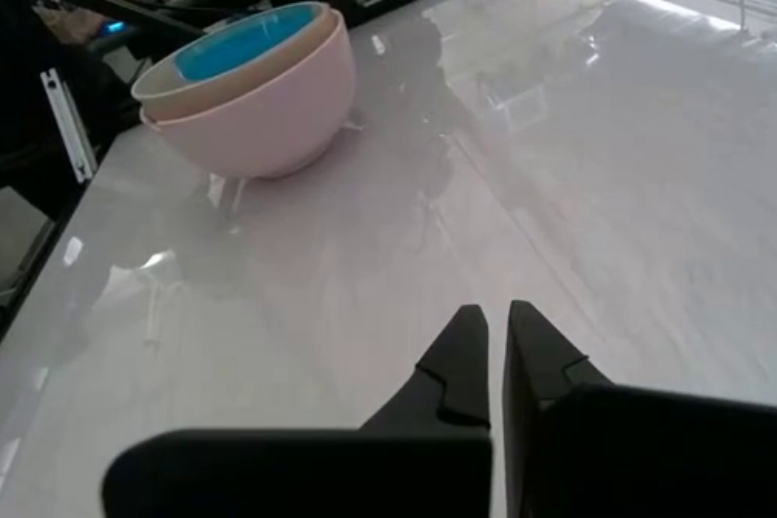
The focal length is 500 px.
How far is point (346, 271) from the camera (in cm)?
31.8
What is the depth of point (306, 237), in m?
0.357
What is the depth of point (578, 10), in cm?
47.7
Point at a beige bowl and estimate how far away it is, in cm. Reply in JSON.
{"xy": [172, 98], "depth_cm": 37.1}
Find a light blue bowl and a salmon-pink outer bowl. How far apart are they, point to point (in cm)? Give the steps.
Light blue bowl: pixel (237, 44), depth: about 47.3 cm
Salmon-pink outer bowl: pixel (254, 138), depth: about 38.2 cm
Difference in the image plane: about 11.8 cm
Depth difference = 47.3 - 38.2 = 9.1 cm
Straight-line distance = sqrt(difference in the image plane^2 + depth difference^2) = sqrt(11.8^2 + 9.1^2) = 14.9 cm
